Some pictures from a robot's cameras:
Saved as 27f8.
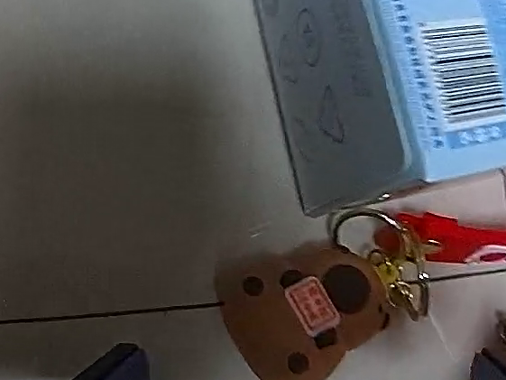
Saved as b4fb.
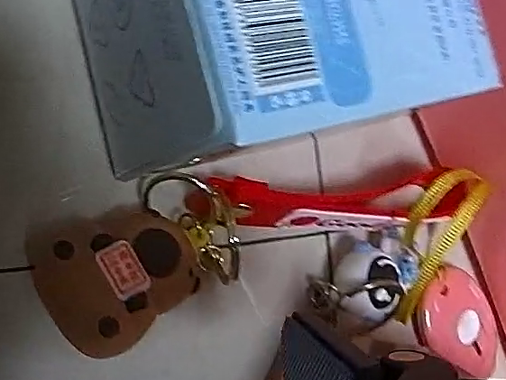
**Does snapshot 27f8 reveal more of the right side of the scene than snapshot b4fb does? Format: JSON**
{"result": "no"}

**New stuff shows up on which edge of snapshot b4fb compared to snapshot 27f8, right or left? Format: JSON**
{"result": "right"}

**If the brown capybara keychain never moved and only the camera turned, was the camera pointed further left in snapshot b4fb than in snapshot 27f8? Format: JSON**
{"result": "no"}

